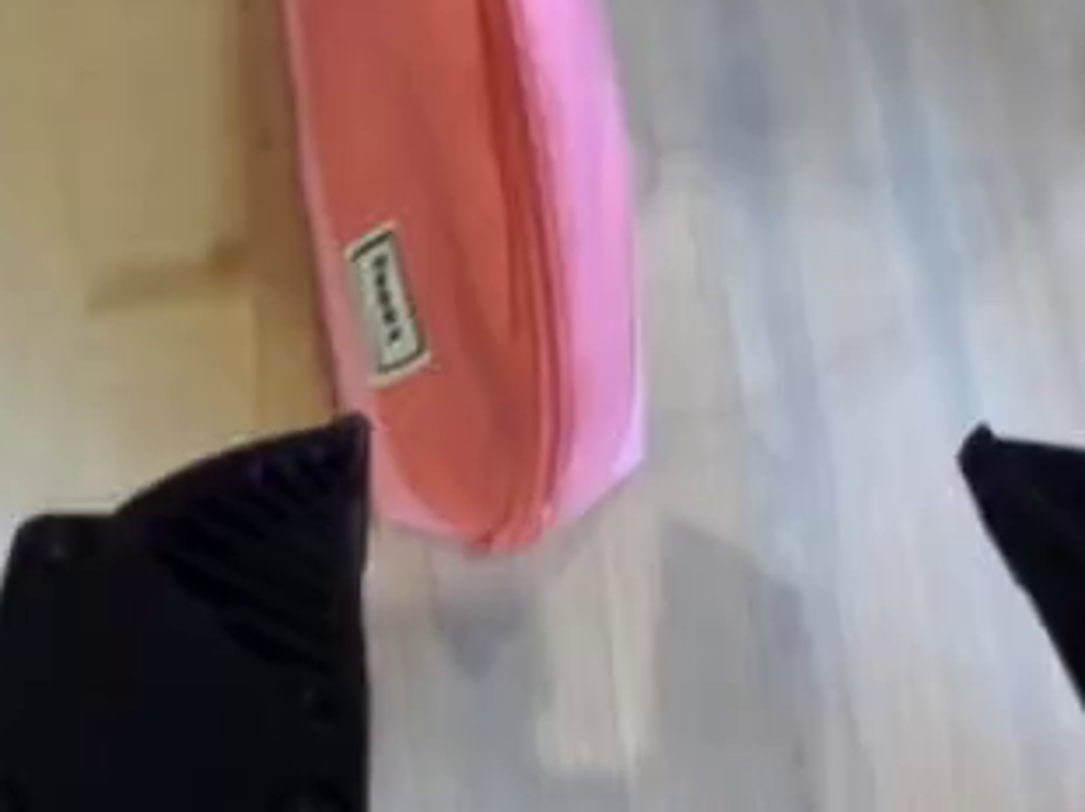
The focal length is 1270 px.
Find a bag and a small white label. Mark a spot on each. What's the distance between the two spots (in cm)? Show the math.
Bag: at (446, 22), depth ≈ 28.6 cm
Small white label: at (376, 264), depth ≈ 31.3 cm
Difference in the image plane ≈ 5.4 cm
Depth difference = 31.3 - 28.6 = 2.7 cm
Straight-line distance = sqrt(difference in the image plane^2 + depth difference^2) = sqrt(5.4^2 + 2.7^2) = 6.0 cm
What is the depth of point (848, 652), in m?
0.35
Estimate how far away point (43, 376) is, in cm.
35.1
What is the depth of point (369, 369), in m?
0.32
